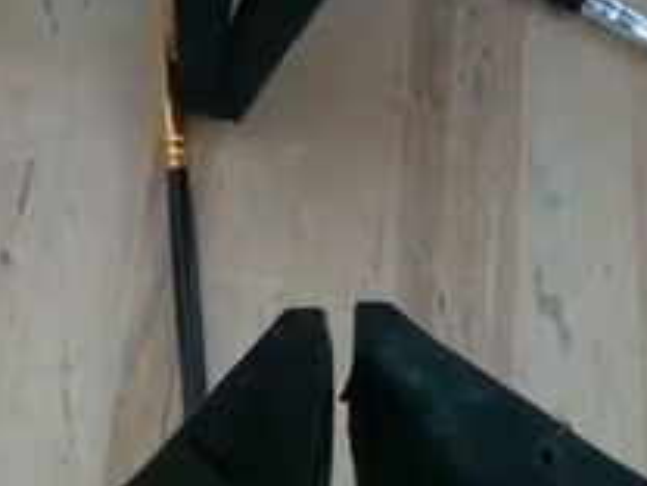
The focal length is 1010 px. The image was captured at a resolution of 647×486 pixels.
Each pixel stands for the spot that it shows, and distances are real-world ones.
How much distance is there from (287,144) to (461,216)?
0.036m

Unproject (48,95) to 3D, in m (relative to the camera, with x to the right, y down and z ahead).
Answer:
(-0.052, -0.028, 0.185)

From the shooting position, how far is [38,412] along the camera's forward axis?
0.169 m

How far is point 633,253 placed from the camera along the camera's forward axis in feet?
0.648

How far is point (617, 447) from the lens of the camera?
18.5 centimetres

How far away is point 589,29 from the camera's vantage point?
0.694 ft

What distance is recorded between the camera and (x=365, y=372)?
0.097 metres

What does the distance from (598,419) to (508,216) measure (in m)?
0.040

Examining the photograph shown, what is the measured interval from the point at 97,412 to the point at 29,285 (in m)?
0.025

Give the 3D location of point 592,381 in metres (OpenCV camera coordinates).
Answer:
(0.048, 0.024, 0.188)

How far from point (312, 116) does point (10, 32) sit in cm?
6.1

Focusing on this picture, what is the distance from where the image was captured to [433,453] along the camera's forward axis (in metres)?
0.078

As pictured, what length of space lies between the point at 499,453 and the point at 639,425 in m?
0.123

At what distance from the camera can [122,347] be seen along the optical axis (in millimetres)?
174

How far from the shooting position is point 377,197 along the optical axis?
0.628ft

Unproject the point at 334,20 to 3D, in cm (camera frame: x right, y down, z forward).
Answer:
(0.2, -4.5, 20.1)

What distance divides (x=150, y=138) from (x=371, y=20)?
0.052m

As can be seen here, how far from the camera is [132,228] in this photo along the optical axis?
0.181 metres
